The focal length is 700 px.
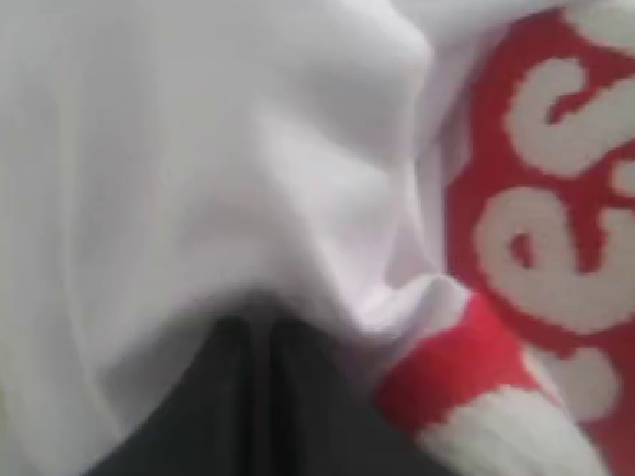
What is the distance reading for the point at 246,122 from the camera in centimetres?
12.6

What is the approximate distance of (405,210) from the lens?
14.1cm

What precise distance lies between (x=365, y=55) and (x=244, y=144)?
0.028 m

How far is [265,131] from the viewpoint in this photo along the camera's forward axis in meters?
0.126

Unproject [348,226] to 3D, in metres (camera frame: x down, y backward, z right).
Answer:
(-0.002, -0.132, 0.006)

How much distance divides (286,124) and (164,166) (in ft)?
0.079

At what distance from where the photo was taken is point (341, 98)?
13.0 centimetres

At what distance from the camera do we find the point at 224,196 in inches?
4.96

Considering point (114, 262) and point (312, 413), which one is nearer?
point (312, 413)

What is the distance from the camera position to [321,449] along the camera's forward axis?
7.8cm

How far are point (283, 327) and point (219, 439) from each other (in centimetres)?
3.6

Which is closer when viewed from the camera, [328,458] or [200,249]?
[328,458]

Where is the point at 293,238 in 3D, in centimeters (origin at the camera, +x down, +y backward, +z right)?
(0.0, -12.5, -0.4)

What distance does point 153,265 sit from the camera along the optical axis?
0.130 metres

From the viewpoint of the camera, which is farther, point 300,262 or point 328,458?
point 300,262

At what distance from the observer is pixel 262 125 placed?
0.414 ft

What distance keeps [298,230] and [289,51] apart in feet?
0.107

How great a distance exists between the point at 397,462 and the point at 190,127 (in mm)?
75

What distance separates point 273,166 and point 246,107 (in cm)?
1.2

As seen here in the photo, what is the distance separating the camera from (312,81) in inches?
5.04

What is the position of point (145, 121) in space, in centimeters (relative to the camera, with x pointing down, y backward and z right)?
(-2.2, -13.0, -3.2)
